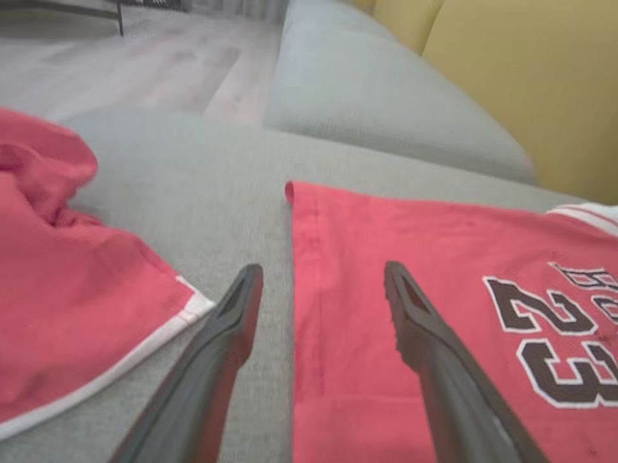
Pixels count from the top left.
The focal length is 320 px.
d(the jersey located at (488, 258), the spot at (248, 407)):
211mm
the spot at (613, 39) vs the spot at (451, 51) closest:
the spot at (613, 39)
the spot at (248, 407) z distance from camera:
143mm
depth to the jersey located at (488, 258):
247mm
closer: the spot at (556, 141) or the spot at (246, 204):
the spot at (246, 204)
